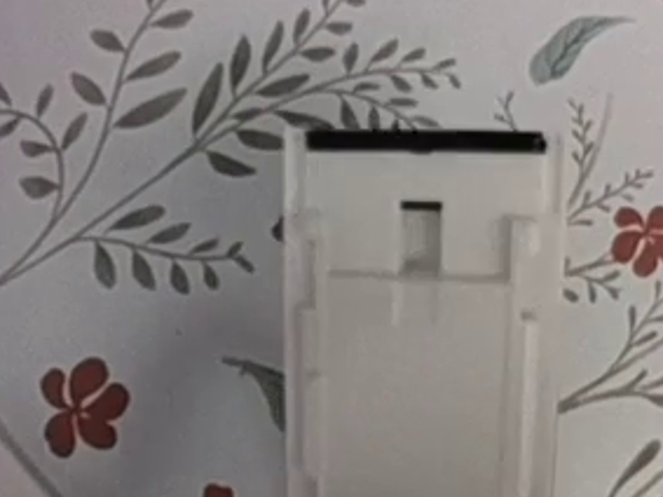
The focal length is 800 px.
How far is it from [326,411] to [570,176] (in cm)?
8.1

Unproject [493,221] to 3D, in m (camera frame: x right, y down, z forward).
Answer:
(0.015, -0.003, 0.075)

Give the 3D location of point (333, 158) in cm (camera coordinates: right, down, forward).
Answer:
(0.0, -0.9, 7.8)

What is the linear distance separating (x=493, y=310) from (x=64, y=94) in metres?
0.097

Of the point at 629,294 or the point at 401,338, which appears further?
the point at 629,294

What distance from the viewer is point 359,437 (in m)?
0.078

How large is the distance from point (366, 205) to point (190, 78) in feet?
0.241

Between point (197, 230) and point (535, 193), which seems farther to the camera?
point (197, 230)

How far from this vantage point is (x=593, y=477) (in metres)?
0.132

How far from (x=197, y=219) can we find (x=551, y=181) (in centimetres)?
7.5

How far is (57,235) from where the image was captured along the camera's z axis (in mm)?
135

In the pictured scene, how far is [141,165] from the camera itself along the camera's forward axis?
13.7cm

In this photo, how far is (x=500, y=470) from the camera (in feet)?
0.245

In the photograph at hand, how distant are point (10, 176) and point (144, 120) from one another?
0.026m

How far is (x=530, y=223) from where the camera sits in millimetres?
75

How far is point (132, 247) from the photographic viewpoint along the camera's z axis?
0.135 meters

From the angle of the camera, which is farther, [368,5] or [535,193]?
[368,5]

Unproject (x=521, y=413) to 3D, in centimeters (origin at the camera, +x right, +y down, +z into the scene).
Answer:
(1.8, 1.6, 7.4)

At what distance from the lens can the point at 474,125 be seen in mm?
140

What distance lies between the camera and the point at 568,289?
137 mm
